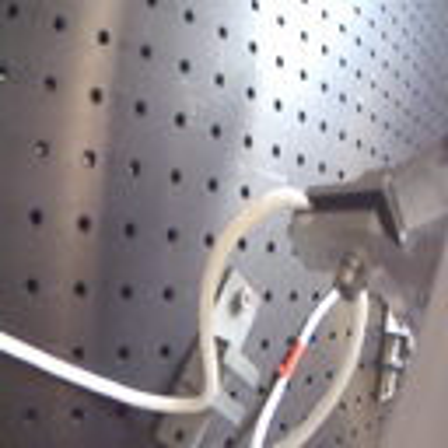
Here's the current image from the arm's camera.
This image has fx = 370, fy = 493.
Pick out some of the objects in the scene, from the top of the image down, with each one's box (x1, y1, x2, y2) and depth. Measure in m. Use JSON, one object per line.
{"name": "metal bracket", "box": [158, 270, 262, 448], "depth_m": 0.224}
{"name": "metal bracket", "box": [374, 301, 416, 402], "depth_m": 0.334}

